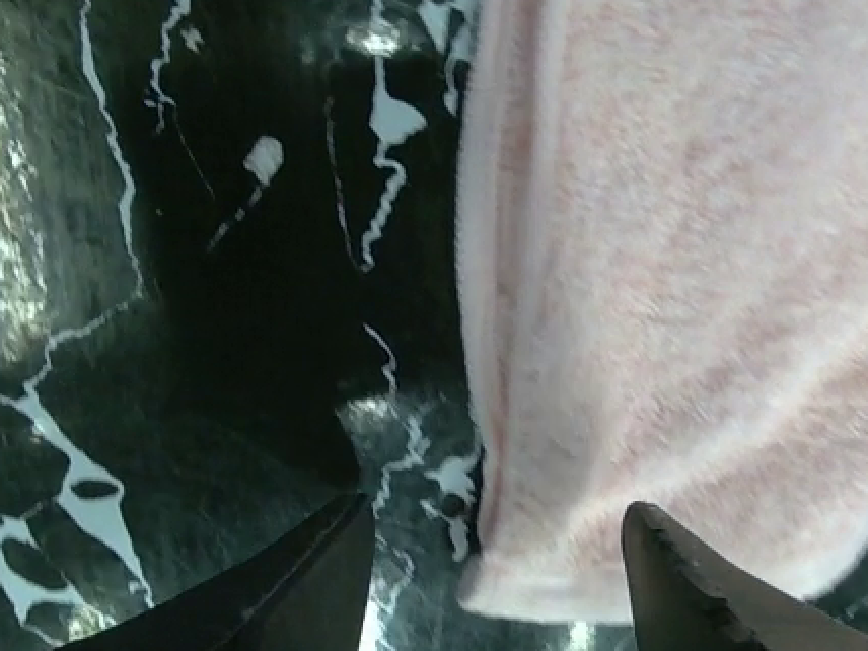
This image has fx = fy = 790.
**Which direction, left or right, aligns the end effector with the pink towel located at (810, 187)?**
right

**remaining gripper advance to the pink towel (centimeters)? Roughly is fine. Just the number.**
4

